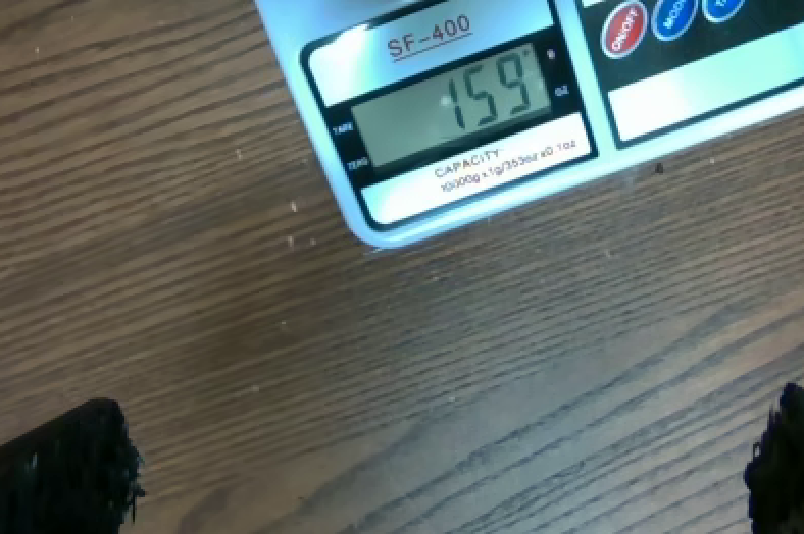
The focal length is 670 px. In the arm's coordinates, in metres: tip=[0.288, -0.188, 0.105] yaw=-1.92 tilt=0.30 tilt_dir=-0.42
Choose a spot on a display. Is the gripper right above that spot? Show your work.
Display: at (456, 102)
Where the gripper would land: (446, 256)
Offset right in the picture ≈ 0.002 m
Offset up in the picture ≈ 0.047 m
Picture right, in the arm's axes = (cos(yaw), sin(yaw)) = (cos(-1.92), sin(-1.92)) = (-0.342, -0.940)
Picture up, in the arm's axes = (-sin(yaw), cos(yaw)) = (0.940, -0.342)
Move = offset right * picture right + offset up * picture up = 0.002 * (-0.342, -0.940) + 0.047 * (0.940, -0.342) = (0.043, -0.018) m
Target = tip + move = (0.288, -0.188) + (0.043, -0.018) = (0.331, -0.206) m
Length of the move = sqrt(0.043^2 + (-0.018)^2) = 0.047 m
Lined up (within 0.02 m)? 0.047 >= 0.02, so no
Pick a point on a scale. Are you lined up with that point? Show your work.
Scale: at (515, 102)
Where the gripper would land: (446, 256)
Offset right in the picture ≈ 0.018 m
Offset up in the picture ≈ 0.047 m
Picture right, in the arm's axes = (cos(yaw), sin(yaw)) = (cos(-1.92), sin(-1.92)) = (-0.342, -0.940)
Picture up, in the arm's axes = (-sin(yaw), cos(yaw)) = (0.940, -0.342)
Move = offset right * picture right + offset up * picture up = 0.018 * (-0.342, -0.940) + 0.047 * (0.940, -0.342) = (0.038, -0.033) m
Target = tip + move = (0.288, -0.188) + (0.038, -0.033) = (0.326, -0.221) m
Length of the move = sqrt(0.038^2 + (-0.033)^2) = 0.050 m
Lined up (within 0.02 m)? 0.050 >= 0.02, so no
